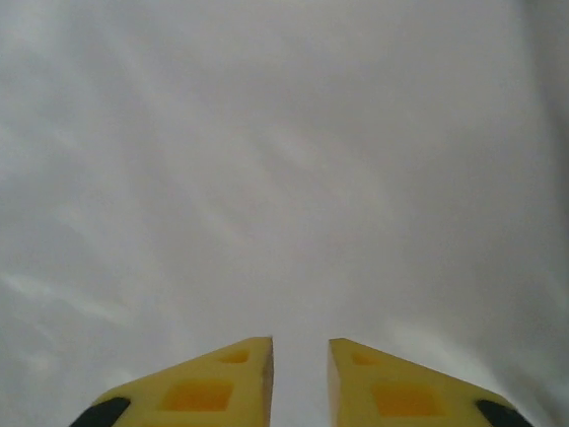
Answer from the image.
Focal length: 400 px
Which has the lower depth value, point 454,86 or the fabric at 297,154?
Point 454,86.
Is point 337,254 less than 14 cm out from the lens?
Nope.
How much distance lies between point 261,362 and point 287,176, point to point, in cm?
11.5 cm.
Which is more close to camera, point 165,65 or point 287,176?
Point 287,176.
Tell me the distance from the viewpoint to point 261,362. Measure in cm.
7.9 cm.
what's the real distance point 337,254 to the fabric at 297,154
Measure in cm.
4.8 cm.
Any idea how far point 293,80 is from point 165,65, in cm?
8.2 cm.
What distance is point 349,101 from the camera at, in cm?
16.3 cm.
